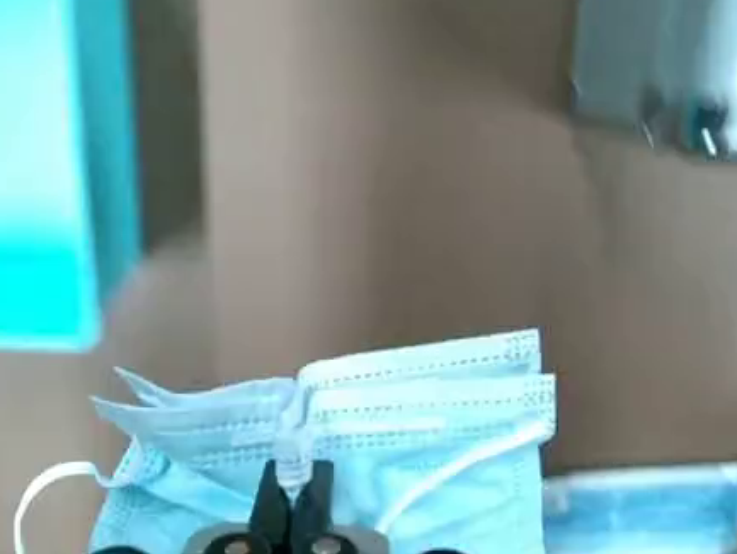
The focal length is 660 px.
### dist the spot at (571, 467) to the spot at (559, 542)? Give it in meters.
0.053

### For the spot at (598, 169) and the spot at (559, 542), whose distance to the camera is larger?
spot at (559, 542)

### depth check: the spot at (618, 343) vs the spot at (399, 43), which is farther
spot at (618, 343)

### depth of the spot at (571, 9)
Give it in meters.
0.364

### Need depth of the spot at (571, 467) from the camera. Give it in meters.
0.455

